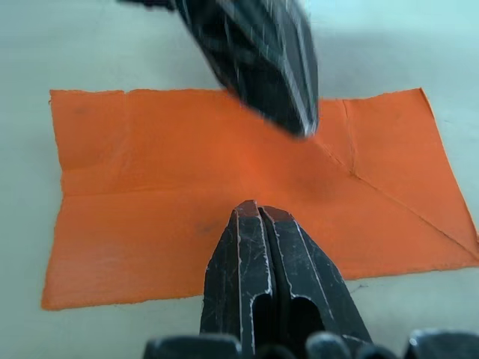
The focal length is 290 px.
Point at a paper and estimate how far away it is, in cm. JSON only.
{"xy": [142, 187], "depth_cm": 11.6}
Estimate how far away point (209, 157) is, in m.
0.12
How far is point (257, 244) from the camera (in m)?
0.07
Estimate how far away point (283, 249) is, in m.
0.07
